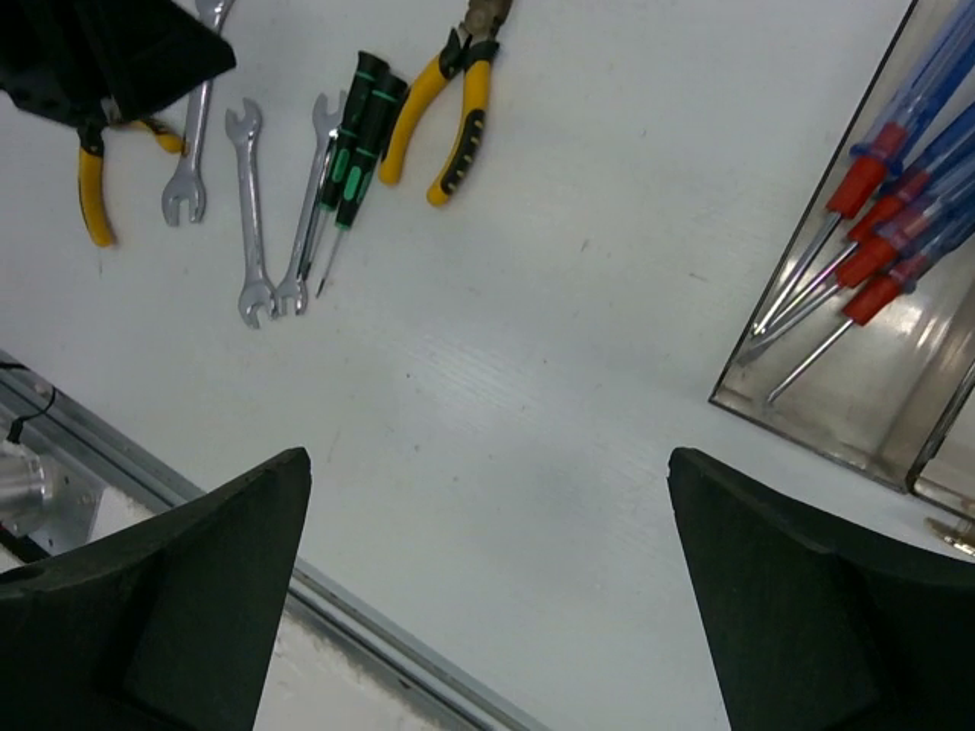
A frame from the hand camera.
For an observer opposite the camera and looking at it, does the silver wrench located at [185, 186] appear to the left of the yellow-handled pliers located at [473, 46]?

no

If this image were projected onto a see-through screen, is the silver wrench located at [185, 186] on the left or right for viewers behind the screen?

right

